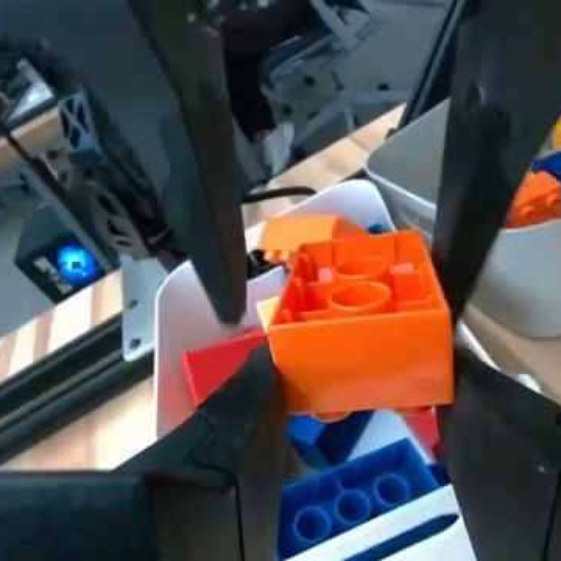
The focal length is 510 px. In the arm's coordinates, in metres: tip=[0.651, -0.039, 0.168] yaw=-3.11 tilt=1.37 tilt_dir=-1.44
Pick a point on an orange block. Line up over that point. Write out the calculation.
Orange block: pixel (360, 328)
Where the gripper would land: (358, 373)
Offset right in the image: about 0.008 m
Offset up in the image: about -0.011 m (as if seen from straight overhead; perspective puts the point's pixel above the landing spot)
Image right, in the arm's axes = (cos(yaw), sin(yaw)) = (cos(-3.11), sin(-3.11)) = (-1.000, -0.032)
Image up, in the arm's axes = (-sin(yaw), cos(yaw)) = (0.032, -1.000)
Move = offset right * image right + offset up * image up = 0.008 * (-1.000, -0.032) + (-0.011) * (0.032, -1.000) = (-0.008, 0.011) m
New position = tip + move = (0.651, -0.039) + (-0.008, 0.011) = (0.643, -0.028) m
Distance to move = sqrt((-0.008)^2 + 0.011^2) = 0.014 m
Lined up to begin with (within 0.02 m)? 0.014 < 0.02, so yes
